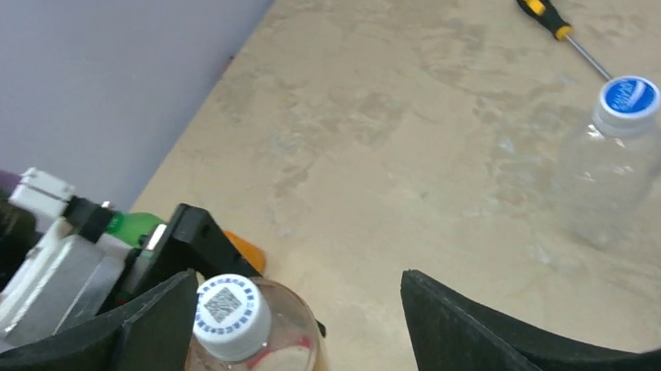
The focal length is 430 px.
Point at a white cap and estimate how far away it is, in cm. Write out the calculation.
Location: (232, 321)
Opposite edges: (232, 274), (232, 361)
Span in the image = 361 - 274 = 87 px
Real span ≈ 3.3 cm
Depth = focal length · real span / span in the image = 430 · 3.3 / 87 = 16.3 cm
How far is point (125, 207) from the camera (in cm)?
79.0
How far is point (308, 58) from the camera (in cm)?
72.5
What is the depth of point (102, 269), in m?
0.164
